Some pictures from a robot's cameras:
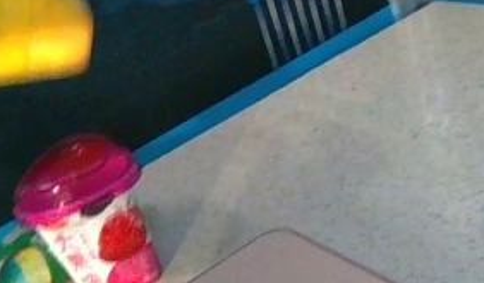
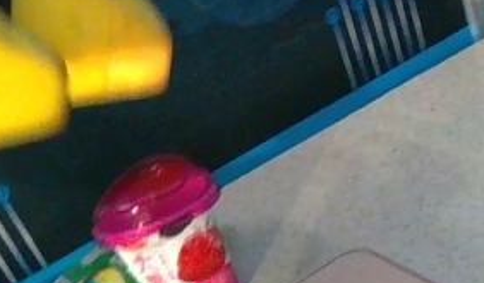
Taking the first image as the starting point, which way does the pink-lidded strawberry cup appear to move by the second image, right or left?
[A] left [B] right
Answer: B
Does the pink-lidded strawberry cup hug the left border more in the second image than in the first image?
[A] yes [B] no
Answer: B
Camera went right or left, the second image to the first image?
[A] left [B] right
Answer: B
